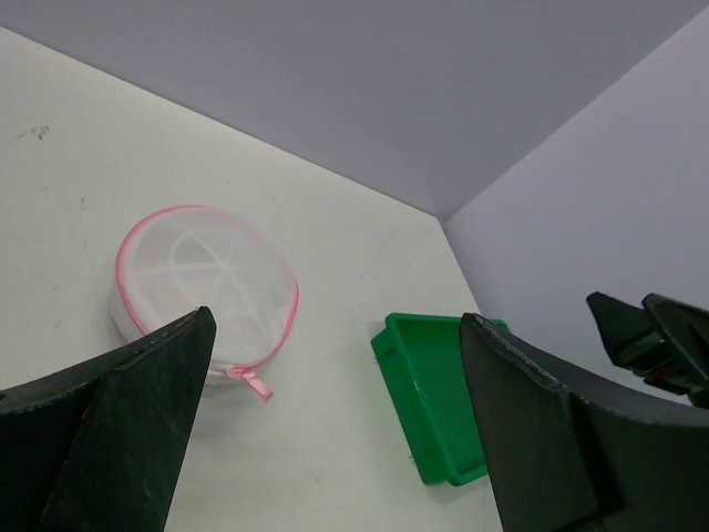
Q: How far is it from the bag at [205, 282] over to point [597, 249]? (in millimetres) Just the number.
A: 792
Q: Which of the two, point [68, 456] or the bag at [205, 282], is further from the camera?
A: bag at [205, 282]
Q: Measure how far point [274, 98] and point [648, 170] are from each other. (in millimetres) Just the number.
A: 710
